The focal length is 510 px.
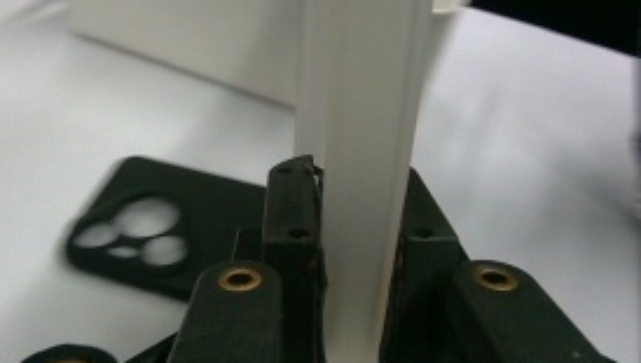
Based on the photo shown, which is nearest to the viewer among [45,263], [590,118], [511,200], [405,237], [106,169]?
[405,237]

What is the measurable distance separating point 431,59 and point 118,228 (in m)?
0.191

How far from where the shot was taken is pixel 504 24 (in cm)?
47.2

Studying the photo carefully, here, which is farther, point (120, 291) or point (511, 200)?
point (511, 200)

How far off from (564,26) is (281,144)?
0.373 metres

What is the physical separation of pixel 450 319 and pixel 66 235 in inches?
8.90

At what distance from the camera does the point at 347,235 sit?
0.246ft

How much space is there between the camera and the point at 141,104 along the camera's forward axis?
324mm

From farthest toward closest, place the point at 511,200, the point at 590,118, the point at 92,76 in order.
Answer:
1. the point at 590,118
2. the point at 92,76
3. the point at 511,200

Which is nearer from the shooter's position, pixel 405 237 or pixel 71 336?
pixel 405 237

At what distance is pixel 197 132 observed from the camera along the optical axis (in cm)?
31.4

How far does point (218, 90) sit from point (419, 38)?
0.978 ft

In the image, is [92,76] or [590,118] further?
[590,118]

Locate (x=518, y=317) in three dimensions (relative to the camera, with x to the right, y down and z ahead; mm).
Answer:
(25, 18, 67)

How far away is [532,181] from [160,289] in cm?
23.2

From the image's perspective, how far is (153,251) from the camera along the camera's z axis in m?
0.236

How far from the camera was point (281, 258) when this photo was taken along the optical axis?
0.081 meters

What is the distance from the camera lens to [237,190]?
0.891 feet

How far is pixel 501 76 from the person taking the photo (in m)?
0.408

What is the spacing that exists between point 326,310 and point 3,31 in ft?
1.285

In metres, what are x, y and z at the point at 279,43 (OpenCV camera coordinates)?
(-0.025, -0.082, 0.301)

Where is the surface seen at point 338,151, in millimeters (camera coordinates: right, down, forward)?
(2, -4, 68)

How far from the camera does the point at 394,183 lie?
0.071 metres
